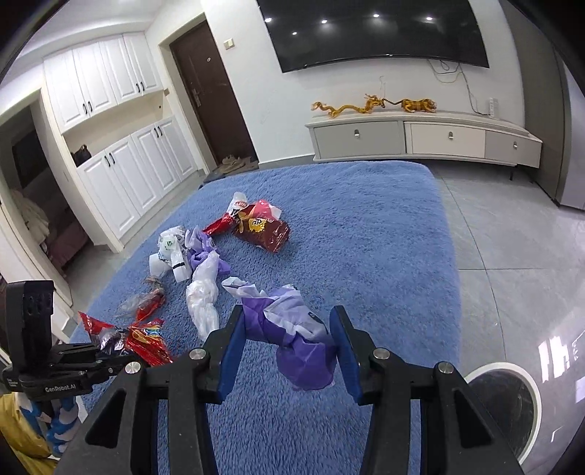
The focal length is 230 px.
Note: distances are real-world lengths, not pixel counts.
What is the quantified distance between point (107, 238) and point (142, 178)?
0.728m

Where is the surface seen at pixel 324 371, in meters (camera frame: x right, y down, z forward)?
(0.017, 0.054, 0.094)

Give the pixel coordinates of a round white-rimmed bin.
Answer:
[508, 406]

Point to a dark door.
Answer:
(212, 98)

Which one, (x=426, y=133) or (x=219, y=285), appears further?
(x=426, y=133)

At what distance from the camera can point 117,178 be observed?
1.637 metres

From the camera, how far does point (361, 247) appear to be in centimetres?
24.7

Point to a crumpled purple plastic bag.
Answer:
(292, 333)

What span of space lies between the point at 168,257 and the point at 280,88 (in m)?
1.697

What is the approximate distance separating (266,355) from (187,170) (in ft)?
9.560

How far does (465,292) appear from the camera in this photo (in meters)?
0.601

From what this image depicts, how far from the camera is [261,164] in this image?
1.970 m

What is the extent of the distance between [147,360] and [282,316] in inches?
5.95

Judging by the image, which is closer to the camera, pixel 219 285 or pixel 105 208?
pixel 219 285

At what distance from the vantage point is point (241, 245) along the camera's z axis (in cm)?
32.1

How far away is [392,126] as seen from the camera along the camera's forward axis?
1.126 meters

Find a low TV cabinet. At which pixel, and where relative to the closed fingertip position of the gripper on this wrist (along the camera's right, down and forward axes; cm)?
(420, 139), offset (83.6, -77.4, 98.4)

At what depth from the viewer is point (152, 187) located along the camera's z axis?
207.0cm

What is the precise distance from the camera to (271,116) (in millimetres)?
1594

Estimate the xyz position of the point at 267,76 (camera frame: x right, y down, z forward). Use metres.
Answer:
(-0.168, -1.383, 1.339)

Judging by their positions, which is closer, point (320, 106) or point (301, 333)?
point (301, 333)
